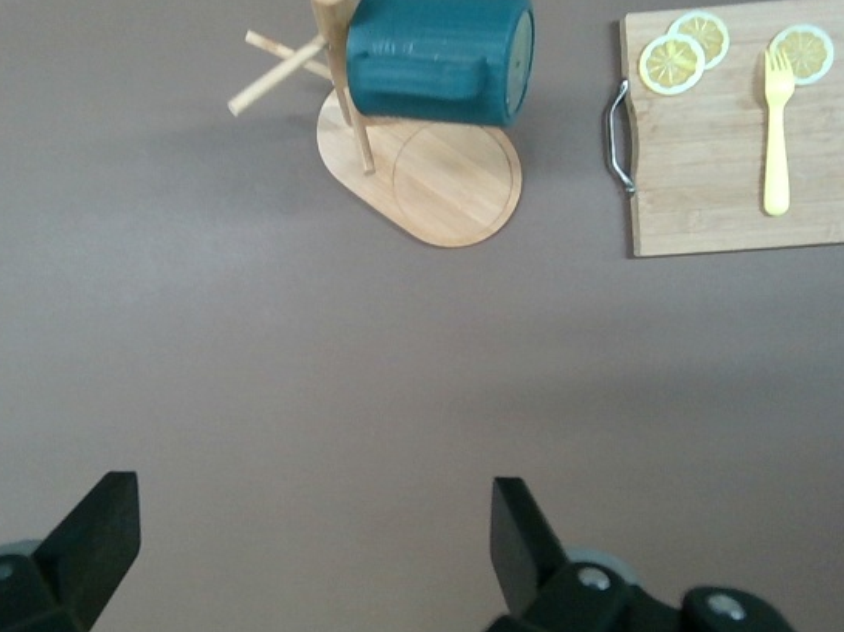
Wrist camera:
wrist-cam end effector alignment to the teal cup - 5 cm to the right, 18 cm up
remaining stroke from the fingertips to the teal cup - 19 cm
